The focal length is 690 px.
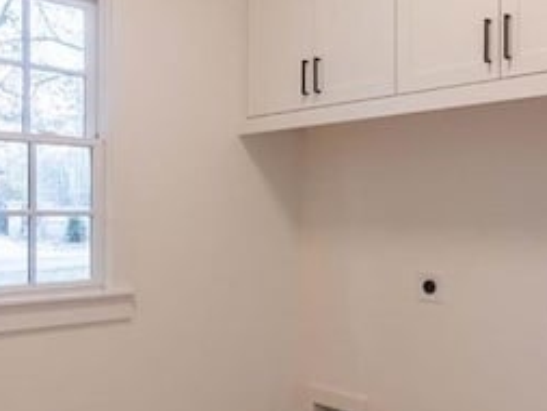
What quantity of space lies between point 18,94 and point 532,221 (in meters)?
1.87

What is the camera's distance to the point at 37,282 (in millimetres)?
2445

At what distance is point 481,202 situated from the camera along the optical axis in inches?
104

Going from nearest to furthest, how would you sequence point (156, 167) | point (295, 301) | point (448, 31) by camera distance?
point (448, 31) → point (156, 167) → point (295, 301)

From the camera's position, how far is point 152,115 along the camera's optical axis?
272cm

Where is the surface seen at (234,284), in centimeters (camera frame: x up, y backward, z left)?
(-34, -300, 17)

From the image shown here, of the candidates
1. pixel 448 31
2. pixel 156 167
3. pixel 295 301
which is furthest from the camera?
pixel 295 301

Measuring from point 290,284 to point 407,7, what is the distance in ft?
4.58

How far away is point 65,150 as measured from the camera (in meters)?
2.53

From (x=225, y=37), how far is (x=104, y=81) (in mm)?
627

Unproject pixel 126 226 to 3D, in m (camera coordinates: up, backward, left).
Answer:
(-0.08, -2.63, 0.55)

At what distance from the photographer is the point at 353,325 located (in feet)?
10.0

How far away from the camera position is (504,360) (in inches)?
100

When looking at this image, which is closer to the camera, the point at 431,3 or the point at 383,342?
the point at 431,3

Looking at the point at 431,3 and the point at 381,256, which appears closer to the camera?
the point at 431,3

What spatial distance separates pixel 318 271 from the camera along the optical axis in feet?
10.5

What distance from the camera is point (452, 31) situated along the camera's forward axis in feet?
7.43

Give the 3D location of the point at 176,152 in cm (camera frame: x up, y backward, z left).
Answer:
(21, -280, 39)

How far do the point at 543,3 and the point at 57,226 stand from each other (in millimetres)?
1773

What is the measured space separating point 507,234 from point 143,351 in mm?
1443

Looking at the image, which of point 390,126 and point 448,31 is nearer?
point 448,31

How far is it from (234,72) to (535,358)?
1658 mm

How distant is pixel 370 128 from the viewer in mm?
3018
